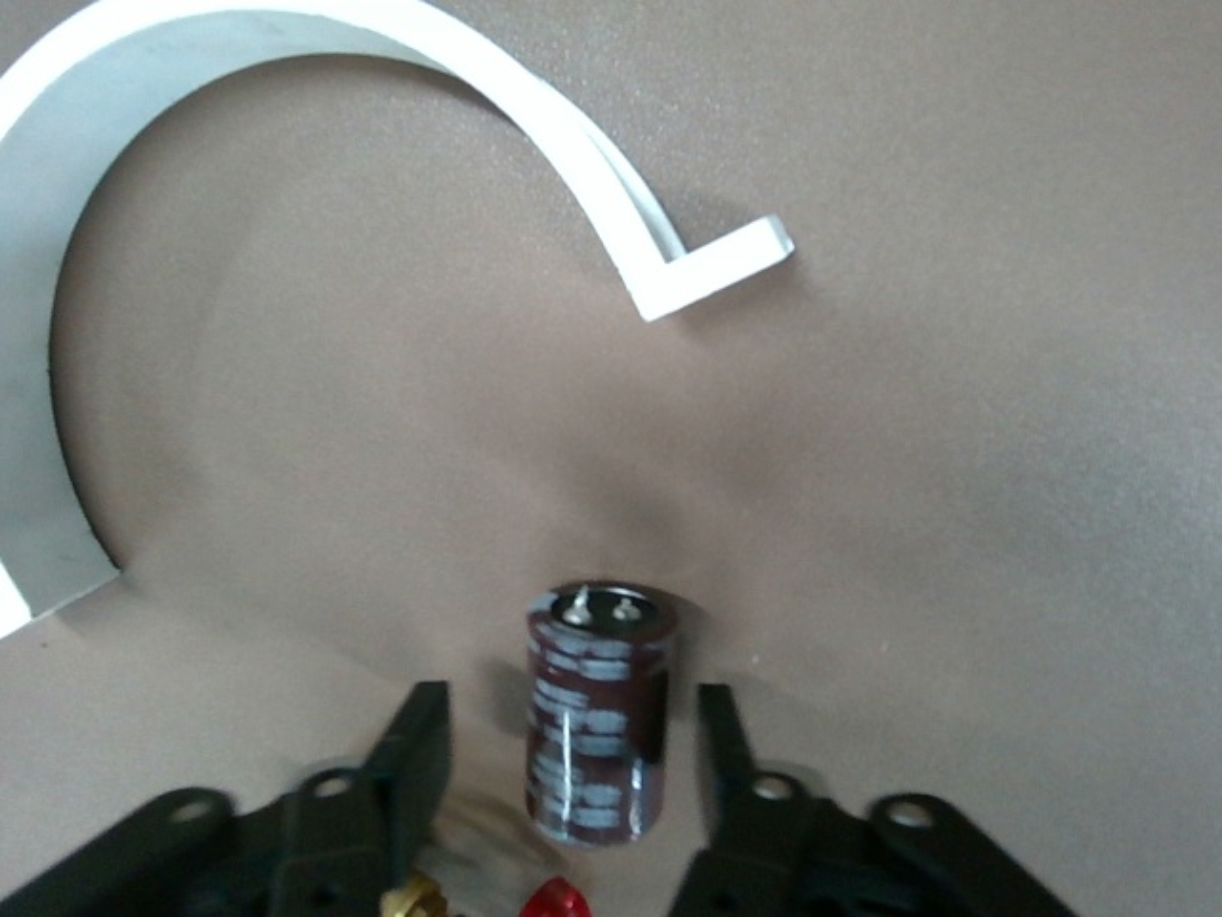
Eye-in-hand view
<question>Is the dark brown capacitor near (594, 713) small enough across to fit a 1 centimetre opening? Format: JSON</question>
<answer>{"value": false}</answer>
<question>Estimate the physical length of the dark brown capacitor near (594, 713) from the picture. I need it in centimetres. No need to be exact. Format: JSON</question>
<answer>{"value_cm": 5}</answer>
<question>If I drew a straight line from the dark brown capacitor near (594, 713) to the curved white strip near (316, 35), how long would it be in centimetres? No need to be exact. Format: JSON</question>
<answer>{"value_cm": 13}</answer>
